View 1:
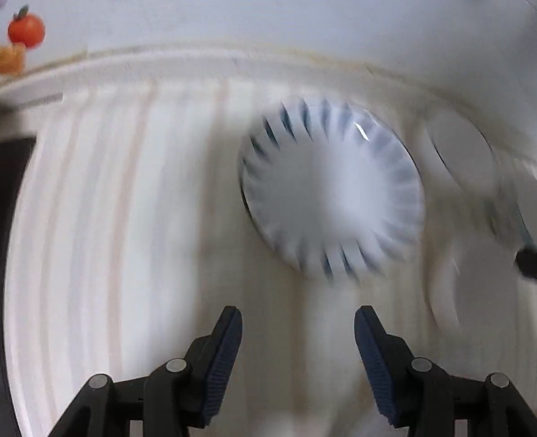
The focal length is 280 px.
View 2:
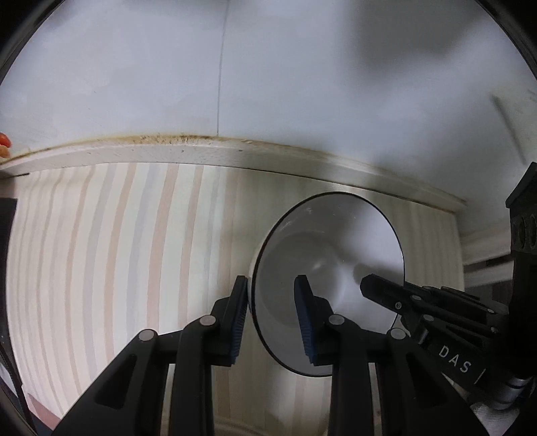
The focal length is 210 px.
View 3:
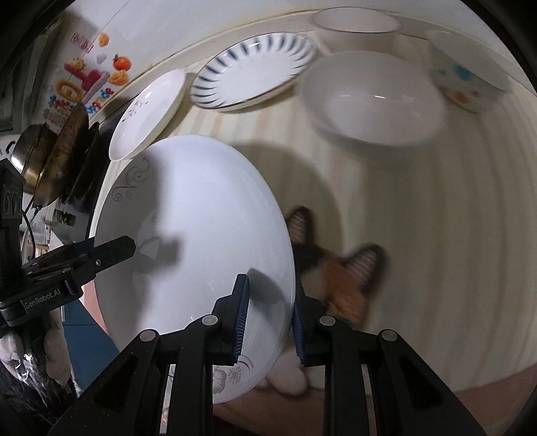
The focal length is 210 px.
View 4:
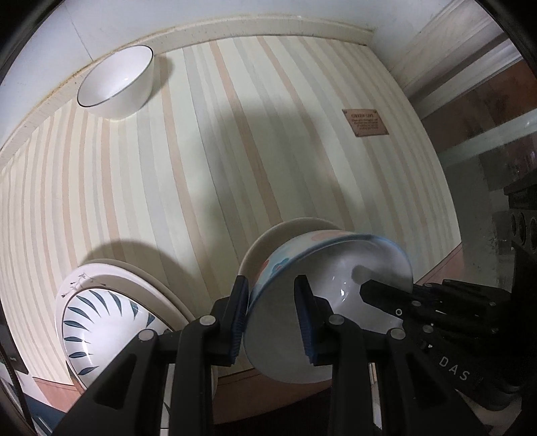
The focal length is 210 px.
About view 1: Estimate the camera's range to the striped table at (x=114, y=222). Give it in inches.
Roughly 8.8 in.
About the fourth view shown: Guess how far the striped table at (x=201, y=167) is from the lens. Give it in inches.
Maybe 8.2 in.
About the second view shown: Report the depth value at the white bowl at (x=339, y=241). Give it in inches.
Its depth is about 5.9 in.
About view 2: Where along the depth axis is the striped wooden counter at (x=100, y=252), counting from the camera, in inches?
The striped wooden counter at (x=100, y=252) sits about 8.0 in away.
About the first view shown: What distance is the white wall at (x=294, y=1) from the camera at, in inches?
8.4 in, roughly.
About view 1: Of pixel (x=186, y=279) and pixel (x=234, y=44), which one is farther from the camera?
Pixel (x=234, y=44) is farther.
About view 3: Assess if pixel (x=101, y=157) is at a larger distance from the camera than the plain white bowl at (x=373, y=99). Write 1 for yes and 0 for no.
1
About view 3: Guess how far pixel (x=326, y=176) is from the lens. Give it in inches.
I'd say 6.4 in.
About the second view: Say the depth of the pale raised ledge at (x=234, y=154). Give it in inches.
Somewhere near 10.5 in.
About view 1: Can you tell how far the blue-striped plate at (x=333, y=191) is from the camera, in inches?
About 10.4 in from the camera.
